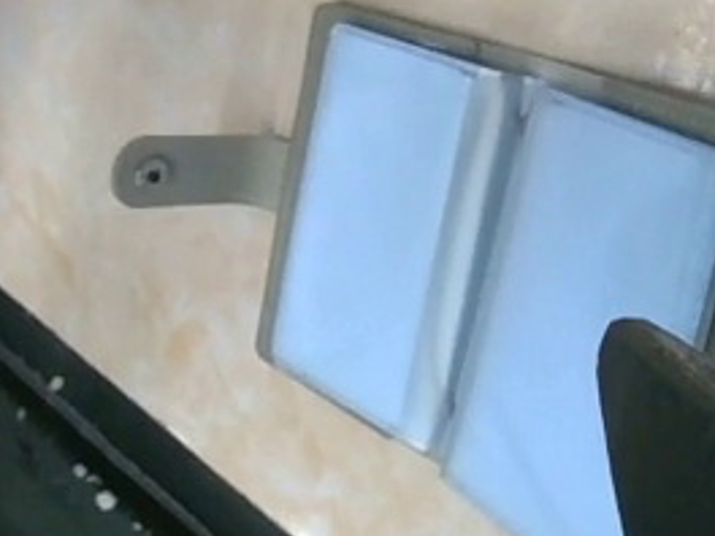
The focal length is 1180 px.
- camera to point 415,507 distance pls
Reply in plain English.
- 0.309 meters or so.
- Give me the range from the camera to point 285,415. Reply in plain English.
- Somewhere near 0.343 meters.
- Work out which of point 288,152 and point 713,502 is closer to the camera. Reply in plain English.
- The closer one is point 713,502.
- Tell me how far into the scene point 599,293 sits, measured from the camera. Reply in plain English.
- Roughly 0.242 meters.
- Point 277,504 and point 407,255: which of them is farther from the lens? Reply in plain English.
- Point 277,504, it's more distant.
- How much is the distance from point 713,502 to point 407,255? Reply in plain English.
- 0.183 meters
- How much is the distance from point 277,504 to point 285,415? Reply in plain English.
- About 0.027 meters.
